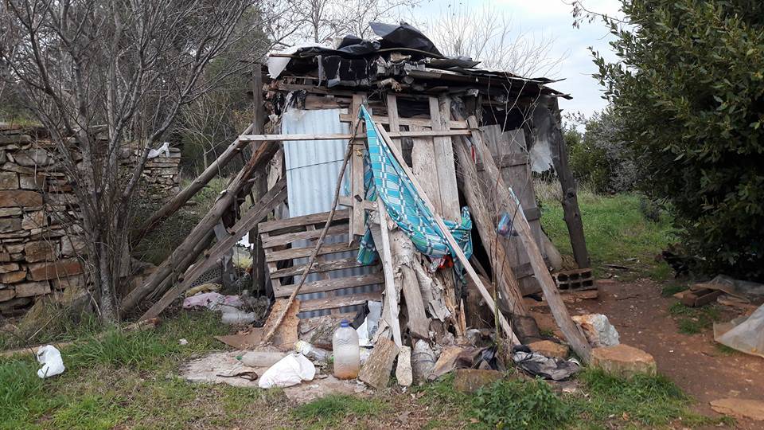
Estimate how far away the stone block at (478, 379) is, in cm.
399.6
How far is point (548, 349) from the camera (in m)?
4.65
